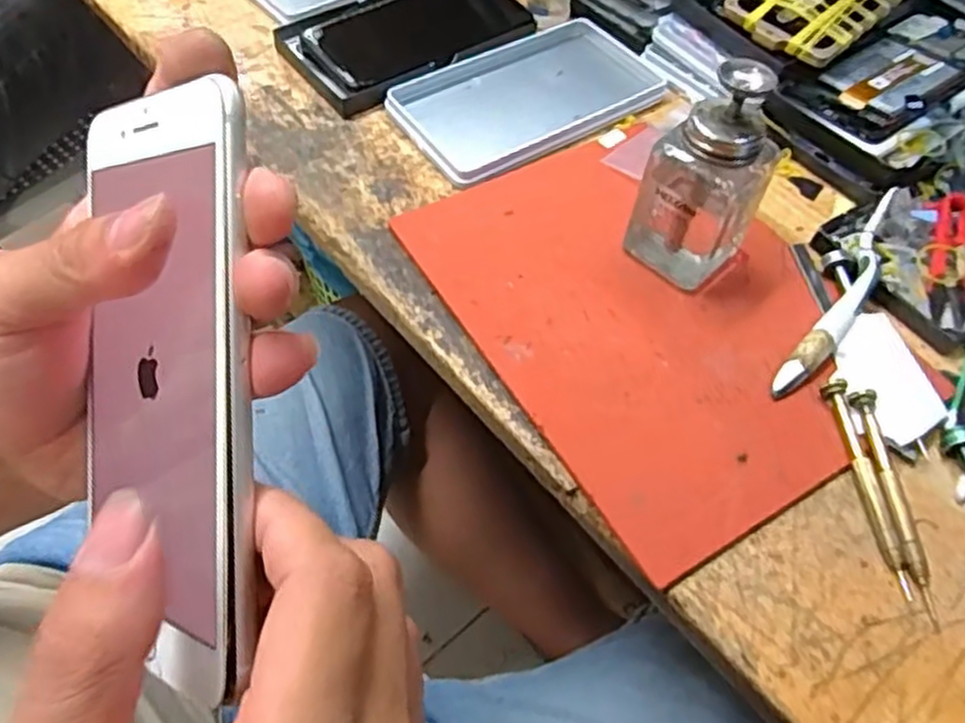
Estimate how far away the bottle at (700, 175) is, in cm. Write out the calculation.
Opposite edges: (756, 61), (660, 278)
Real span ≈ 12.7 cm
Apparent span = √((756 − 660)² + (278 − 61)²) = 237 px
Focal length ≈ 760 px
Distance from the camera = focal length × real span / apparent span = 760 × 12.7 / 237 = 40.7 cm
